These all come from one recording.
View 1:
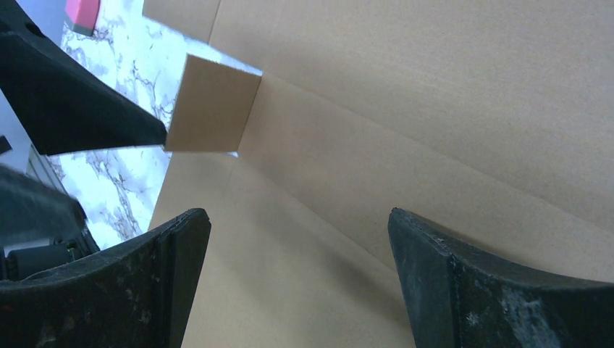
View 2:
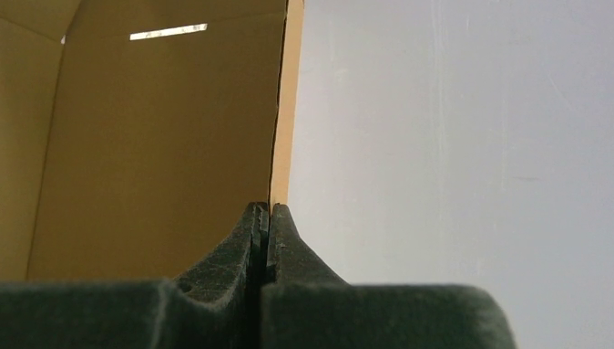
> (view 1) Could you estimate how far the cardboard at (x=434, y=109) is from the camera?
142 mm
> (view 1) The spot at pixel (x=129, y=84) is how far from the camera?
327 mm
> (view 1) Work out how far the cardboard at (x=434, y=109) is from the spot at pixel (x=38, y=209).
156 mm
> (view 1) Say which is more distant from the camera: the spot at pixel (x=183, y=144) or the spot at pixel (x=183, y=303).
the spot at pixel (x=183, y=144)
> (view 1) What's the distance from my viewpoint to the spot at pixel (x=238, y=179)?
222 mm
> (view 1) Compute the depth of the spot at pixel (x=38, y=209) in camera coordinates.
100 mm
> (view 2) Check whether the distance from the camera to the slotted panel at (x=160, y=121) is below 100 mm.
no
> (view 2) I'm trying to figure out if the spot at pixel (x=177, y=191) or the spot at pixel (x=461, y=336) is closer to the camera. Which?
the spot at pixel (x=461, y=336)
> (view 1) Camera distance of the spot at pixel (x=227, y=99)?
195 mm
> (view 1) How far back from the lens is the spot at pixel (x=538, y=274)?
72 mm
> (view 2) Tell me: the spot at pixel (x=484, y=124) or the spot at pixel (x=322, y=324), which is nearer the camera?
the spot at pixel (x=322, y=324)
